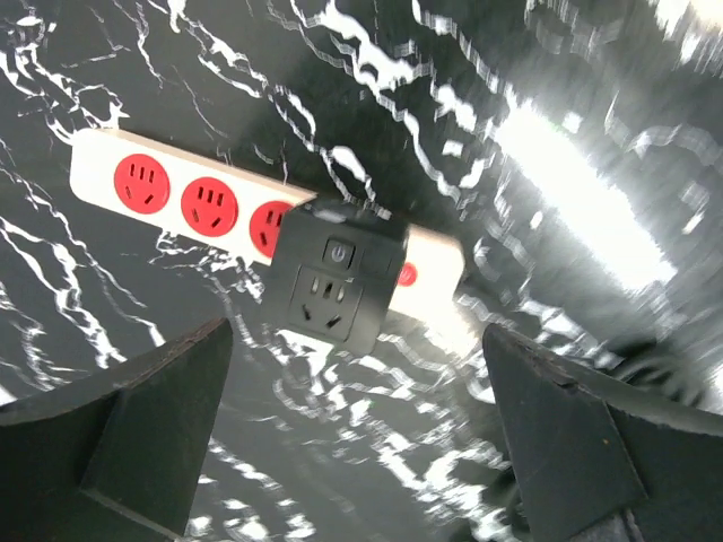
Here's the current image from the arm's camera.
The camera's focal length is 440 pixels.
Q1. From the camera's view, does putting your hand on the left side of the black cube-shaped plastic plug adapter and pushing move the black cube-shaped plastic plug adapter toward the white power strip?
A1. no

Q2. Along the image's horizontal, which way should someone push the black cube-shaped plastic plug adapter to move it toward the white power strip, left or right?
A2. left

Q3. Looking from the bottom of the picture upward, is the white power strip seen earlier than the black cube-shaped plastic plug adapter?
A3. no

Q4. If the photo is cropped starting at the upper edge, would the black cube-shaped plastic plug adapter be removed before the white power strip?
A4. no

